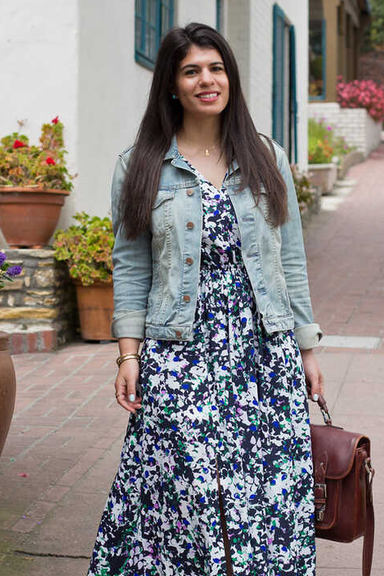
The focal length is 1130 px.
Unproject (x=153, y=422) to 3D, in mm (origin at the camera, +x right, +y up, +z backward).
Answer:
(-114, -394, -3296)

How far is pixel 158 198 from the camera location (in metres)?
3.37

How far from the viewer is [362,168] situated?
2410 cm

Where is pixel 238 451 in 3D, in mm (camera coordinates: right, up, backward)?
(136, -476, -3277)

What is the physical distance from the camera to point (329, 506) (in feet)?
11.0

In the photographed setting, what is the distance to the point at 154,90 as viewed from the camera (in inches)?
136

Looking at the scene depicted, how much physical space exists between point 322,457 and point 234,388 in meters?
0.35

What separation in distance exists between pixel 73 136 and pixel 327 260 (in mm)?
5335

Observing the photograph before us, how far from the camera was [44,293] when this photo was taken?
8616 mm

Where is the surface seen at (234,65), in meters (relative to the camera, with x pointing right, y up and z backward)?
(0.13, 0.68, -3.44)

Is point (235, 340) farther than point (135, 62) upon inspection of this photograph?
No

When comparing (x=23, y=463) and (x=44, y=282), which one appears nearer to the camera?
(x=23, y=463)

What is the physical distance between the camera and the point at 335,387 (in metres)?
7.35

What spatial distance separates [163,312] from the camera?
131 inches

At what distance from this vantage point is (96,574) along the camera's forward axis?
11.1 feet

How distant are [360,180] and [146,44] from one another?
1204cm

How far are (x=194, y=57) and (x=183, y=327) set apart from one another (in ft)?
2.65

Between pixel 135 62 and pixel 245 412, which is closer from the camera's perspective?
pixel 245 412

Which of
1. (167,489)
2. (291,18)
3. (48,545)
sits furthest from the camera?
(291,18)

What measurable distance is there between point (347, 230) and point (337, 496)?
1264cm

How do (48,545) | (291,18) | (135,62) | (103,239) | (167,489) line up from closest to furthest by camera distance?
1. (167,489)
2. (48,545)
3. (103,239)
4. (135,62)
5. (291,18)

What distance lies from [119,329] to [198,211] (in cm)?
43

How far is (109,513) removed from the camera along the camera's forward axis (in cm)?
338
